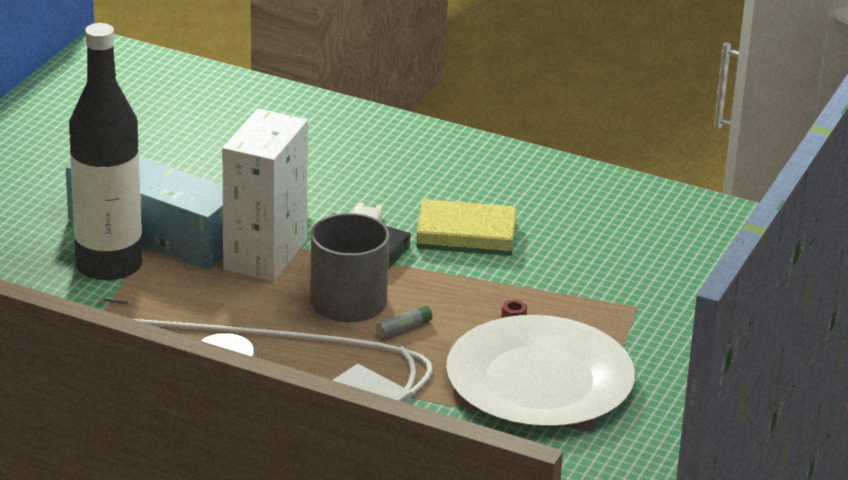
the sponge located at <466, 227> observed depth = 293 cm.
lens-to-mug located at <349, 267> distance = 277 cm.
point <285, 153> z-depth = 281 cm.
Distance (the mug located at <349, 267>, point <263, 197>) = 13 cm.
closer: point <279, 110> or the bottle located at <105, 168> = The bottle located at <105, 168>.
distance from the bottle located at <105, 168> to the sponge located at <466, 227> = 43 cm.
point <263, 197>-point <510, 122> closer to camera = Point <263, 197>.
